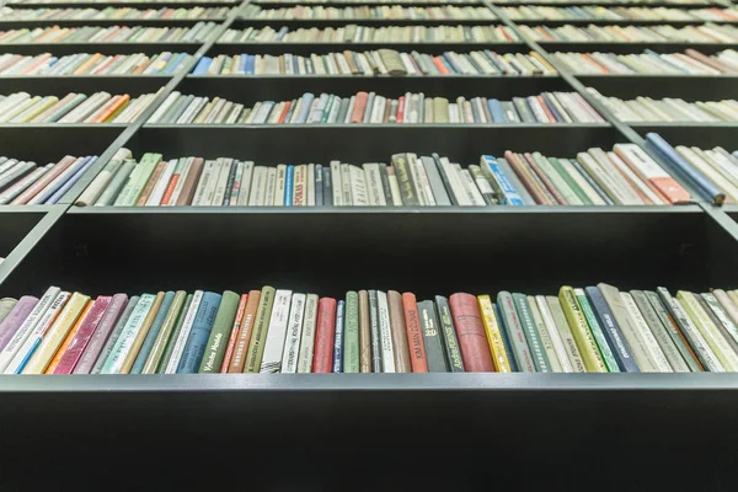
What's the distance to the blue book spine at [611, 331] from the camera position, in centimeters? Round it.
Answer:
119 centimetres
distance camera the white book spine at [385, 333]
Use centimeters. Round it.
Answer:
120 centimetres
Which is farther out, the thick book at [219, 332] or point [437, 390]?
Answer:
The thick book at [219, 332]
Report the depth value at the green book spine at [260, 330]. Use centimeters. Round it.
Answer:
120 centimetres
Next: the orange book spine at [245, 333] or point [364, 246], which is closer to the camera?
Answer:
The orange book spine at [245, 333]
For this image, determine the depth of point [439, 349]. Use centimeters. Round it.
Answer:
118 centimetres
